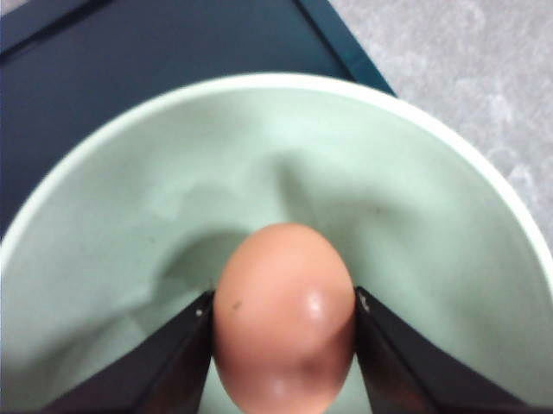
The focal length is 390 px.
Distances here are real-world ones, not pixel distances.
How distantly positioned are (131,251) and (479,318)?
10.2 cm

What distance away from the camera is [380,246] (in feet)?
0.437

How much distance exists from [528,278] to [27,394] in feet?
0.406

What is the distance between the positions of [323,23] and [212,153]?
3.08 inches

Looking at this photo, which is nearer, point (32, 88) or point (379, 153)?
point (379, 153)

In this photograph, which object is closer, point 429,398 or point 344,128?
point 429,398

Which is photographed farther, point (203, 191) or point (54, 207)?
point (203, 191)

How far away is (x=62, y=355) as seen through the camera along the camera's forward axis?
106 millimetres

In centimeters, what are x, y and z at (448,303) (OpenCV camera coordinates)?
(4.7, 2.9, 11.6)

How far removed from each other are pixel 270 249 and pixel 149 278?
50 millimetres

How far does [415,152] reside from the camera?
3.87 inches

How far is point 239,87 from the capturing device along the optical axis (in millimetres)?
91

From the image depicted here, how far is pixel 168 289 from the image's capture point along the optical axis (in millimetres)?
139

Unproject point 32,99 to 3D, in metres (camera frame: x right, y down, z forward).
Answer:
(-0.093, -0.039, 0.144)

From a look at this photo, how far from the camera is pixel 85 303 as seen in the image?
4.36 inches

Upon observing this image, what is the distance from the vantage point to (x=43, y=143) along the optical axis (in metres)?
0.143

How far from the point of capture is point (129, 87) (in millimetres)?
148

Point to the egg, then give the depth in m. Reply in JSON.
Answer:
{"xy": [285, 322], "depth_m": 0.098}
